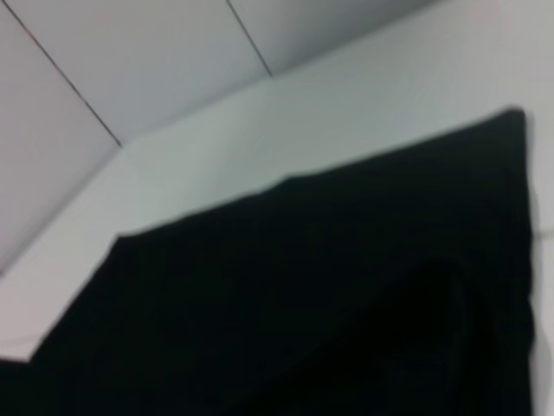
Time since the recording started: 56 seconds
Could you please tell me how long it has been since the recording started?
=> It has been 56 seconds since the recording started.
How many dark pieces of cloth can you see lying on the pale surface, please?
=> There appears to be one dark piece of cloth.
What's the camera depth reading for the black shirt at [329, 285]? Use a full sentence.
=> Along the camera's viewing axis, the black shirt at [329, 285] is 41 centimeters out.
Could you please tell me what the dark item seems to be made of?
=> Soft fabric or cloth
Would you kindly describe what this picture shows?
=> The slightly blurry picture shows a dark, folded piece of cloth lying on a white surface, with pale panels separated by thin dark lines behind it.
